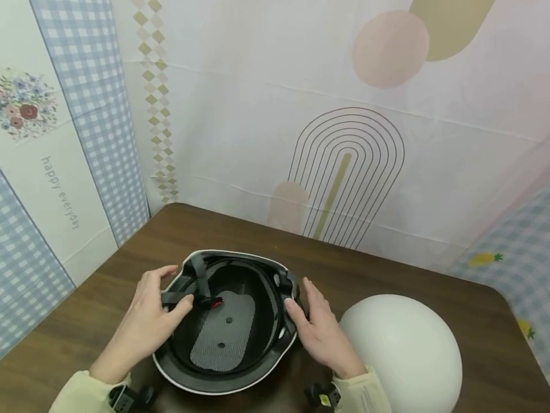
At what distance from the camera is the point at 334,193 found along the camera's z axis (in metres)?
0.685

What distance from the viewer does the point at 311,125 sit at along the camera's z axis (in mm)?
592

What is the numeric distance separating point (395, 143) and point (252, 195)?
1.249 feet

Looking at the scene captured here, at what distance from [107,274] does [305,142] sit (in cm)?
53.9

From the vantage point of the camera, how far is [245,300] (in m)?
0.556

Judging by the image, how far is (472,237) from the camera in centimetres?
65.7

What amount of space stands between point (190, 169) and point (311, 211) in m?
0.346

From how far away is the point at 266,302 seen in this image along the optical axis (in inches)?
20.56

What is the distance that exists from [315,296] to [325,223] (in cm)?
32.6

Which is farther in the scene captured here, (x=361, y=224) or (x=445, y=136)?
(x=361, y=224)

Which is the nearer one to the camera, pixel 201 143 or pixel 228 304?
pixel 228 304

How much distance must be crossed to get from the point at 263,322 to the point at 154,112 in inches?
21.26

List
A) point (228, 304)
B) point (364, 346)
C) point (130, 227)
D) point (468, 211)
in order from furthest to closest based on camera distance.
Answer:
point (130, 227) > point (468, 211) > point (228, 304) > point (364, 346)

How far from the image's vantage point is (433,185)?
0.592 meters

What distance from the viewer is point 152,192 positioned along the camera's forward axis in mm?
767

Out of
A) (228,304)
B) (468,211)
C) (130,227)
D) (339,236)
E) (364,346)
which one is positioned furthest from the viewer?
(339,236)

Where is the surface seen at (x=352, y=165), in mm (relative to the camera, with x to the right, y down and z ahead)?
(180, -105, 630)

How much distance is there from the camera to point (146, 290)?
0.398m

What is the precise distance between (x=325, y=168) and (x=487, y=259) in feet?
1.682

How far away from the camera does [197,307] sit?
1.628 ft

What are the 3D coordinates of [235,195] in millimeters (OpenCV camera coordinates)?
(-108, -32, 763)

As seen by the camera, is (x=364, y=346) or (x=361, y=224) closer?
(x=364, y=346)

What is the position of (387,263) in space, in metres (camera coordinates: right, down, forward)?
(0.311, 0.175, 0.736)
